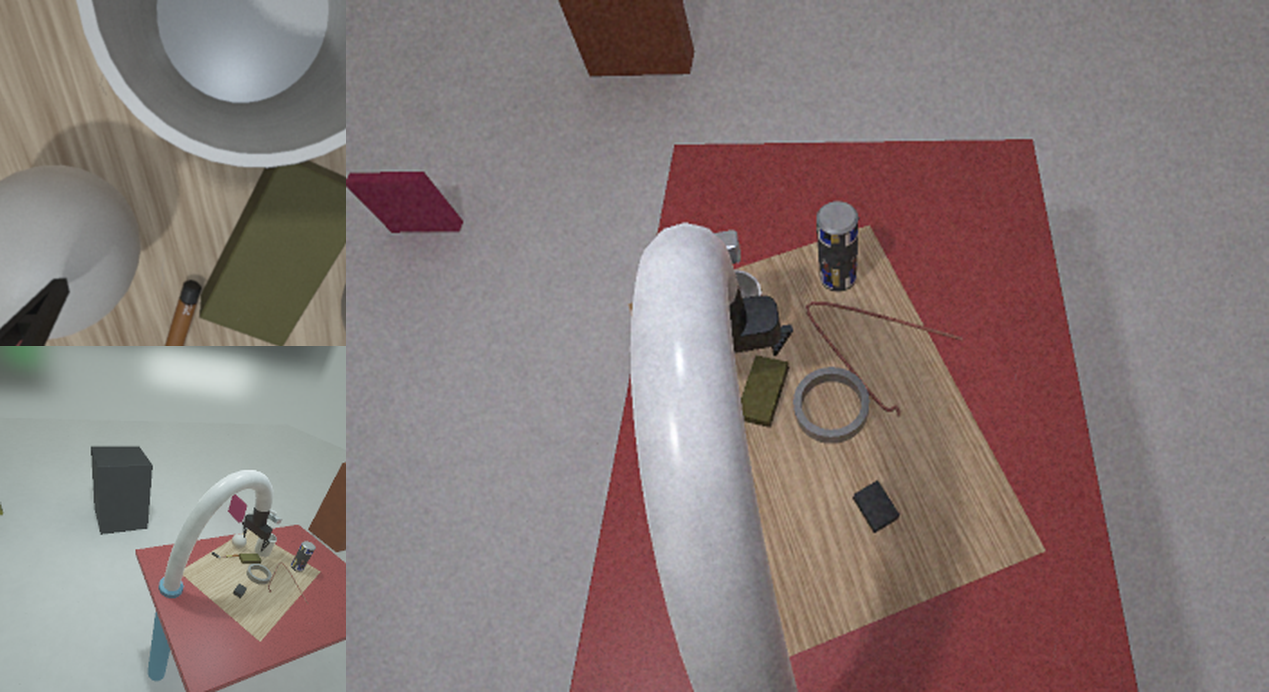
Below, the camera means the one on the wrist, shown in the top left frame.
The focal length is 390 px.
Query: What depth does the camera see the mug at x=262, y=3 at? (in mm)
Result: The mug at x=262, y=3 is at a depth of 151 mm.
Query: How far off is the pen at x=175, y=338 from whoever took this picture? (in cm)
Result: The depth of the pen at x=175, y=338 is 20.0 cm.
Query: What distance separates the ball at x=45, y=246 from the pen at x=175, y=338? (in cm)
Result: The pen at x=175, y=338 lies at a distance from the ball at x=45, y=246 of about 10.2 cm.
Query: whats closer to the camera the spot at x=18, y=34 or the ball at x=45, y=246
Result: Of the spot at x=18, y=34 and the ball at x=45, y=246, the camera is closer to the ball at x=45, y=246.
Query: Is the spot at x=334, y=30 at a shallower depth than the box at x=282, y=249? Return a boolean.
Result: true
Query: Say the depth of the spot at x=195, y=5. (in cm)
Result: The spot at x=195, y=5 has a depth from the camera of 15.5 cm.
